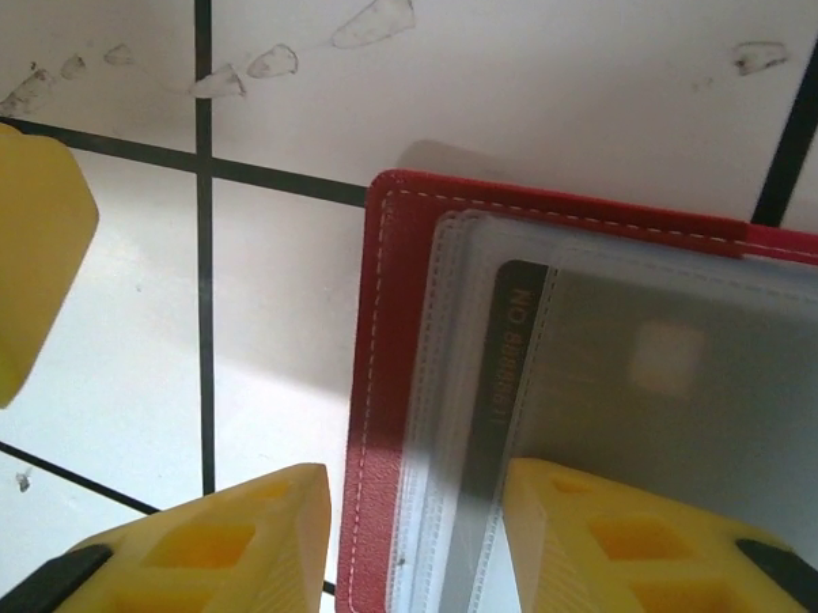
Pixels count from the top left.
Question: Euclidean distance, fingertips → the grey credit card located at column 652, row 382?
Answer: roughly 1.7 in

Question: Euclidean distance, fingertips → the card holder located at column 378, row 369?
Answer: roughly 0.9 in

